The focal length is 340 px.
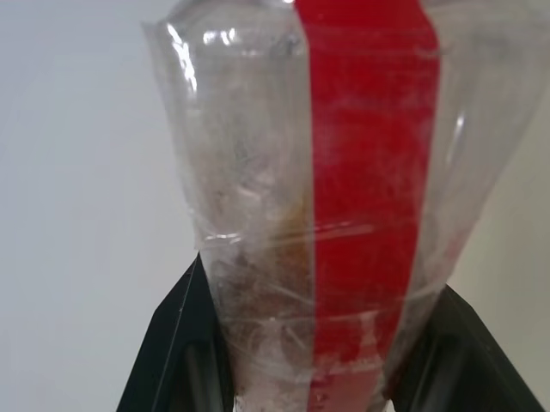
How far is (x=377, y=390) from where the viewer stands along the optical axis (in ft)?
0.226

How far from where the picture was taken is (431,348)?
2.56 inches

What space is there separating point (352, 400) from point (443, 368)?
0.062ft

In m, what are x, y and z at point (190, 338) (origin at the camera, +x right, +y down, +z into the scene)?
(-0.015, 0.024, 0.061)

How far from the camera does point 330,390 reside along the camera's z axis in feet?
0.216

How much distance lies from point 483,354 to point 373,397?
0.076ft

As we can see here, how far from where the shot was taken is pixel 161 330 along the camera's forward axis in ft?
0.206

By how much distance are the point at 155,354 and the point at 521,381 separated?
6.7 centimetres

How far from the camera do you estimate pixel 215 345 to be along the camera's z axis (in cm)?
6.3

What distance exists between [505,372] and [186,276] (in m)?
0.065

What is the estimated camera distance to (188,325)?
6.2 cm

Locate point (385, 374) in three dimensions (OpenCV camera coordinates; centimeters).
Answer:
(2.2, 3.4, 6.8)

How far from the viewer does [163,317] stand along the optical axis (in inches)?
2.55

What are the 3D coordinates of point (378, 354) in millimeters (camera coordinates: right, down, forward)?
(20, 29, 65)

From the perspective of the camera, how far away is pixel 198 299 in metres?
0.066

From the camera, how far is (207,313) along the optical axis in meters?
0.064
